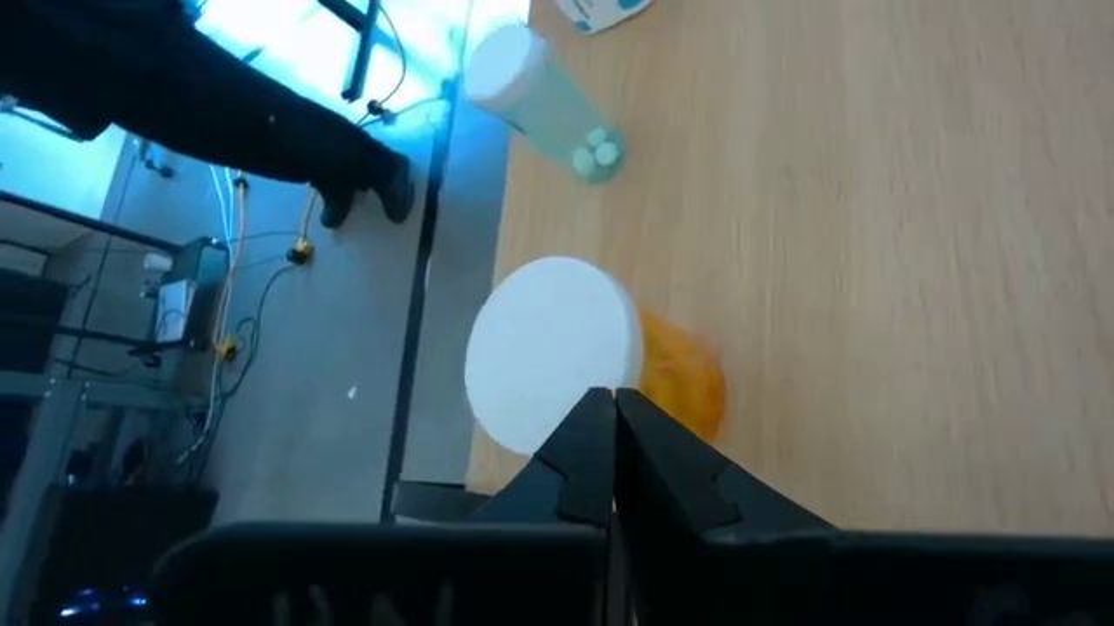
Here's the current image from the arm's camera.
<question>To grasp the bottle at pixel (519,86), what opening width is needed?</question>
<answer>0.026 metres wide.</answer>
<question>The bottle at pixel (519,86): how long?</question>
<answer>Best guess, 0.064 metres.</answer>
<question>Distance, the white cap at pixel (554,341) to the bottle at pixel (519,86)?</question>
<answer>That's roughly 0.093 metres.</answer>
